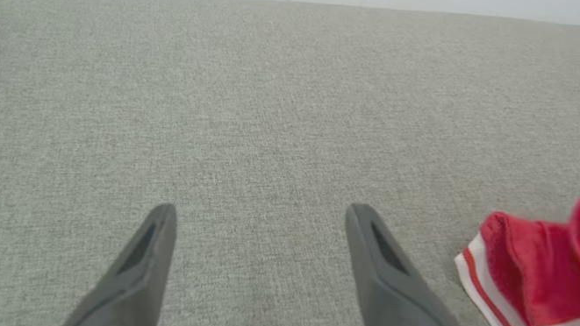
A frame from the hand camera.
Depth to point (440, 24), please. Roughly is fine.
397 mm
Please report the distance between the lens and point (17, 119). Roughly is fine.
206 mm
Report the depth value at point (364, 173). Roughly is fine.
222 mm
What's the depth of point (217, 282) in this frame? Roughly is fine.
167 mm
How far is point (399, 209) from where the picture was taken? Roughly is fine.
211 mm
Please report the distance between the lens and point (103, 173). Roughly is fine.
192 mm
